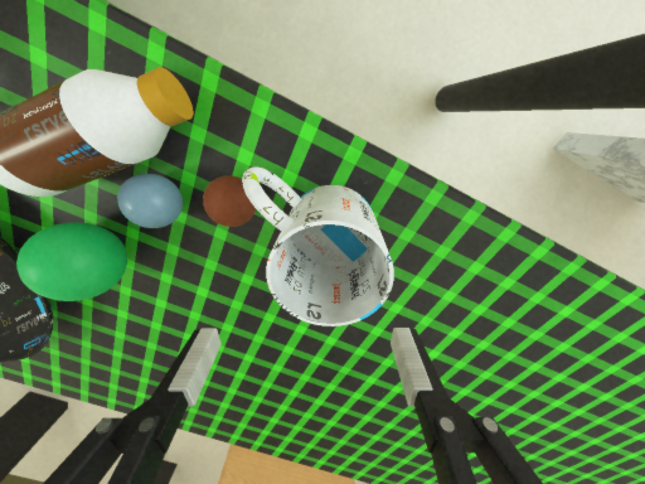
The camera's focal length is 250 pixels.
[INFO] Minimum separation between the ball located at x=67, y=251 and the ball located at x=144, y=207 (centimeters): 3.6
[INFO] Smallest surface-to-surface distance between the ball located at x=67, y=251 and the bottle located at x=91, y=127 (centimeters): 2.3
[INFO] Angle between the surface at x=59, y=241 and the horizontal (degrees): 64
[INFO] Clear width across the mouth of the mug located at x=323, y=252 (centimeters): 7.4
